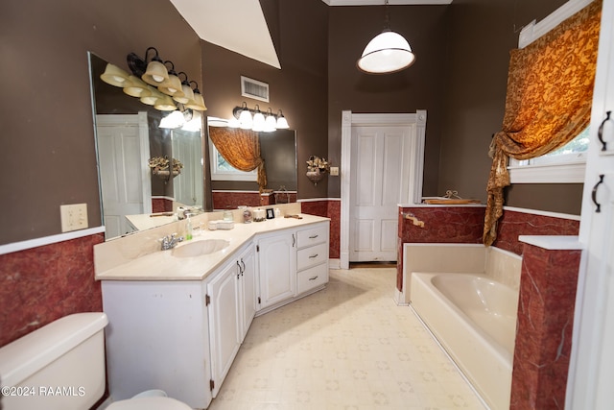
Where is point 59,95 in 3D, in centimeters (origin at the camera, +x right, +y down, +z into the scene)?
(-108, -48, 101)

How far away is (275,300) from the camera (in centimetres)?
224

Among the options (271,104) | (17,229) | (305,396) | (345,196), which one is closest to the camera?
(17,229)

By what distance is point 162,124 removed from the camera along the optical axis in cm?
167

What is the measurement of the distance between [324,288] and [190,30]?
2.93m

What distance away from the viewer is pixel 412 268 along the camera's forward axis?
238cm

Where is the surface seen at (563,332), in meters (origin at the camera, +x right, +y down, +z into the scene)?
(1.09, 0.54, 0.98)

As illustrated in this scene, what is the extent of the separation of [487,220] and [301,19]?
3114 millimetres

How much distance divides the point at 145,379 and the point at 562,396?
198cm

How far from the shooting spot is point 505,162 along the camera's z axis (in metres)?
2.01

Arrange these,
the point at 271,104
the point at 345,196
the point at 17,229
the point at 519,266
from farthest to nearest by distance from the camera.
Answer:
the point at 345,196 → the point at 271,104 → the point at 519,266 → the point at 17,229

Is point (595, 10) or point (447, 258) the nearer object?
point (595, 10)

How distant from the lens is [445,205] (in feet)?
7.46

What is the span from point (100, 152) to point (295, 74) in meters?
2.41

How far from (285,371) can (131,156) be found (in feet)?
5.57

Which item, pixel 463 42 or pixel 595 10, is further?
pixel 463 42

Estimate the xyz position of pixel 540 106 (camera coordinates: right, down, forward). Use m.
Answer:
(1.70, -0.72, 1.69)

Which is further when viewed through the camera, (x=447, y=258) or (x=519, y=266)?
(x=447, y=258)

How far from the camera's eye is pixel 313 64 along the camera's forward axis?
309 cm

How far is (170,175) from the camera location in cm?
177

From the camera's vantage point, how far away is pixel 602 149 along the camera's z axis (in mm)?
907

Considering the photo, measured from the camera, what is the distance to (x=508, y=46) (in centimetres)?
205

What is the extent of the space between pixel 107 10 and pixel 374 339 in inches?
110
